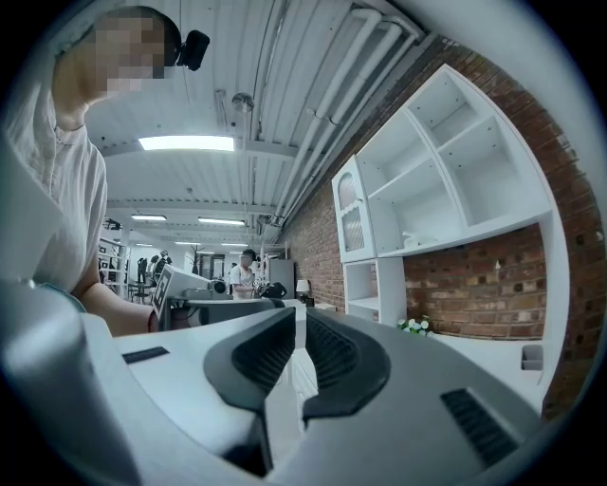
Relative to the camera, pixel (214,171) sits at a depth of 2.2 m.
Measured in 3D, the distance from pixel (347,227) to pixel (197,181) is 3.0 m.
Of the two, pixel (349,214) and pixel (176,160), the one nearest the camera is pixel (349,214).
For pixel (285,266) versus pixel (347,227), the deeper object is pixel (285,266).
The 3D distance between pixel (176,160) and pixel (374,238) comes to 3.0 m.
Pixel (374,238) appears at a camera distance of 0.7 m.
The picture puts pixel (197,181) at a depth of 2.4 m.
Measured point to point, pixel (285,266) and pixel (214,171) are 2.2 m apart.
